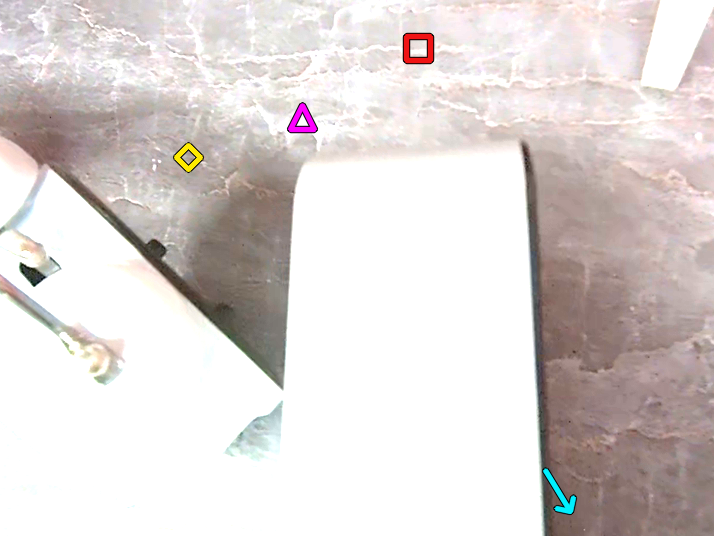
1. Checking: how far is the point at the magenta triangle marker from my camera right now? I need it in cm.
23.7 cm from the camera.
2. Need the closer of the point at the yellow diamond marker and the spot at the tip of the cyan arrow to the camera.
The spot at the tip of the cyan arrow sits closer.
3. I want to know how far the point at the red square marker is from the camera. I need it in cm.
I'd estimate 23.4 cm.
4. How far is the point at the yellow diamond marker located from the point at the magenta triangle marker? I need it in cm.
I get 4.9 cm.
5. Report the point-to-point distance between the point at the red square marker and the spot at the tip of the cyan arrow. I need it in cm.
Best guess: 16.9 cm.
